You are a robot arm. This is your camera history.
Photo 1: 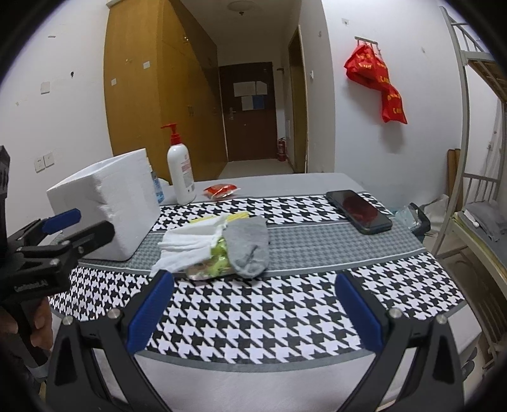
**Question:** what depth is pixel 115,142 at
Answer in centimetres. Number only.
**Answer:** 131.1

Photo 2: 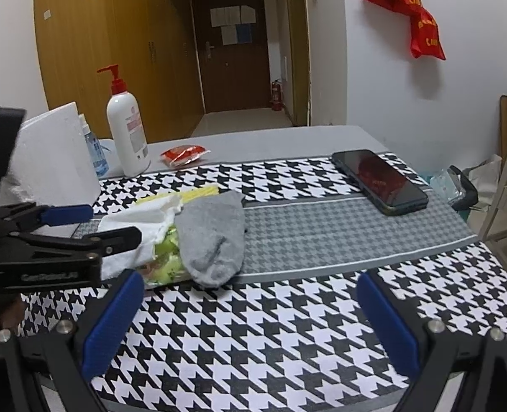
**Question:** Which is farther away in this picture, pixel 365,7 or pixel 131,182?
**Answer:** pixel 365,7

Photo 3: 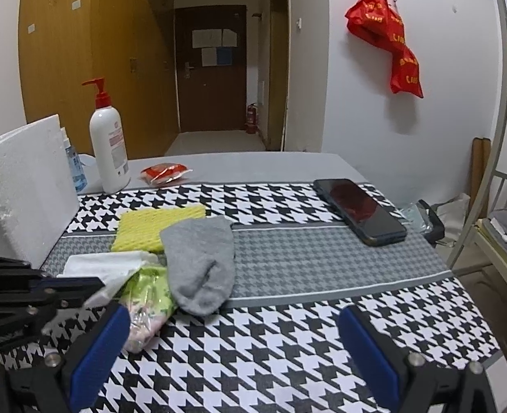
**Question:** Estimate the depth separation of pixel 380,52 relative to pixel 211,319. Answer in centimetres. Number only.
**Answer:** 87.0

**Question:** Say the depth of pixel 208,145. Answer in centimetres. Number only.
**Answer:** 314.1

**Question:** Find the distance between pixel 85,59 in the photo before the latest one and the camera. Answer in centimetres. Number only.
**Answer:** 108.2

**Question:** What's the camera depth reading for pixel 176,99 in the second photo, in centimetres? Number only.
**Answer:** 236.3

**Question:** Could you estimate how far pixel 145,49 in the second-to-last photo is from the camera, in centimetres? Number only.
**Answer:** 155.4

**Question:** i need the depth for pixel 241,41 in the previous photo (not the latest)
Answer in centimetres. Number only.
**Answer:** 314.5

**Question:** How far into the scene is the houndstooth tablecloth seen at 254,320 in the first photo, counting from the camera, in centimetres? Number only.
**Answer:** 18.5

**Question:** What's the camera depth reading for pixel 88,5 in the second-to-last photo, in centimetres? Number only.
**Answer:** 88.8

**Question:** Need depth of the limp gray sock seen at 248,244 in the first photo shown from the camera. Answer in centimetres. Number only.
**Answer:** 25.6

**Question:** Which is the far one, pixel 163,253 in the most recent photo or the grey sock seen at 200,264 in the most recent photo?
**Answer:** pixel 163,253 in the most recent photo

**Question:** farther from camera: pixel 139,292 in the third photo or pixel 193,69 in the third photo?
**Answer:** pixel 193,69 in the third photo

